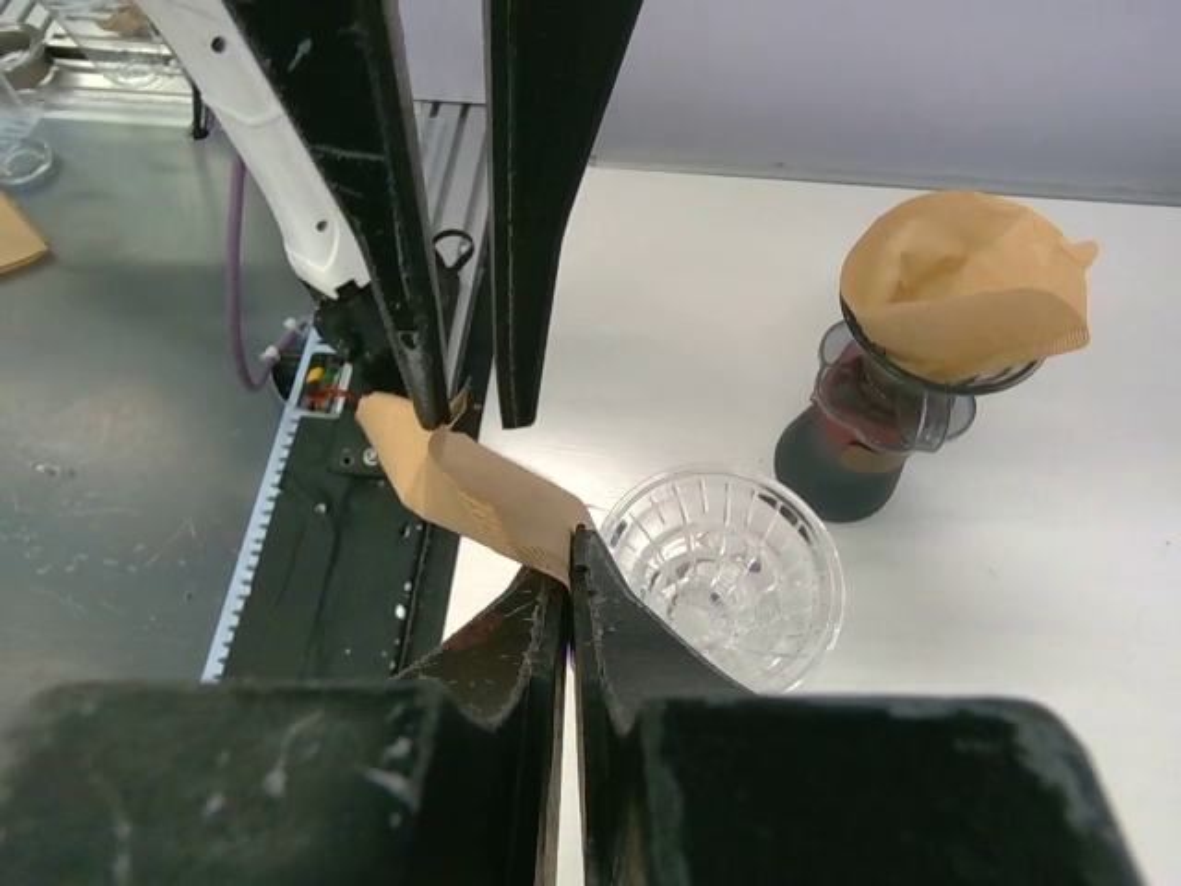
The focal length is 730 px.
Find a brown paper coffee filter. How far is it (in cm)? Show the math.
Pixel: (956, 277)
Edges: (969, 192), (969, 377)
Span in the image = 377 − 192 = 185 px
Physical span ≈ 9.8 cm
Depth = focal length × physical span / span in the image = 730 × 9.8 / 185 = 38.7 cm
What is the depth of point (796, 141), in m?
0.72
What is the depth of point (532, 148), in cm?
9.5
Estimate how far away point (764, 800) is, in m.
0.03
